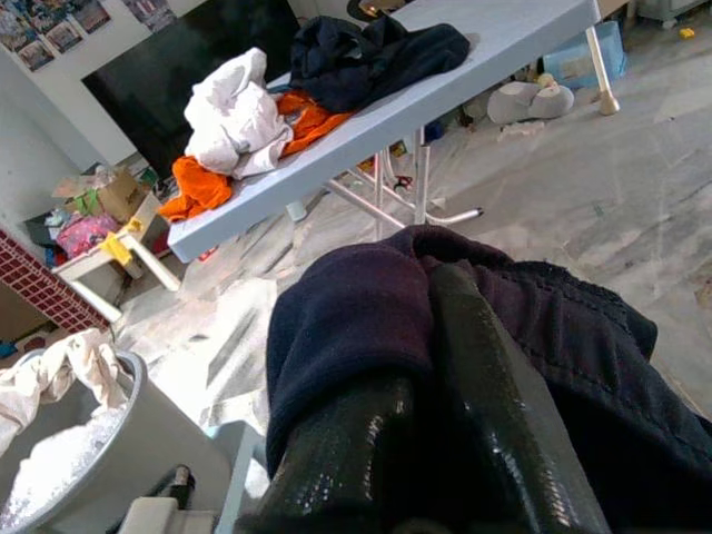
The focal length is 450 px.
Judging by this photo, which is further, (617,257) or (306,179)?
(617,257)

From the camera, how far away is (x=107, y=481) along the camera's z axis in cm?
66.3

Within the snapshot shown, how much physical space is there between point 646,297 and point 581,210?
38.7 centimetres

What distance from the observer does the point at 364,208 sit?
967mm

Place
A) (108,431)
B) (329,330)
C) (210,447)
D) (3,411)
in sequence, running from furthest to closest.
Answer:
1. (210,447)
2. (108,431)
3. (3,411)
4. (329,330)

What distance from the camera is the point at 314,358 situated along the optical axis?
0.208 feet

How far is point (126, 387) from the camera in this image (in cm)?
86.7

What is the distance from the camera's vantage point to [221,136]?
76.3 centimetres

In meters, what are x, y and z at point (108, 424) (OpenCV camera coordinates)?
(-0.417, 0.276, 0.750)

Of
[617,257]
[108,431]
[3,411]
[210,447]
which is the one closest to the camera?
[3,411]

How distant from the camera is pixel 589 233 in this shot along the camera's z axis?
1294 millimetres

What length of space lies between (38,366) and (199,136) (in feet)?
1.471

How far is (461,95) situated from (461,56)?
74 mm

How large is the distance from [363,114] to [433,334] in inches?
28.90

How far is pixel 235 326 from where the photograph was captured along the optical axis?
1.714m

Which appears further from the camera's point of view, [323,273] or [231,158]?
[231,158]

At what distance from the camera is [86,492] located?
643 mm

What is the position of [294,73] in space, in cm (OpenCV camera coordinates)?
(-11.6, -34.1, 82.5)

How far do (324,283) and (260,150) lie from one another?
0.735m

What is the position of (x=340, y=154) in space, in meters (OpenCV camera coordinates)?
(-0.026, -0.166, 0.708)

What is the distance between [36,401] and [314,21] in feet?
2.544

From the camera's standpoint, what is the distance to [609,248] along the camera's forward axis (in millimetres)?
1220

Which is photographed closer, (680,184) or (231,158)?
(231,158)
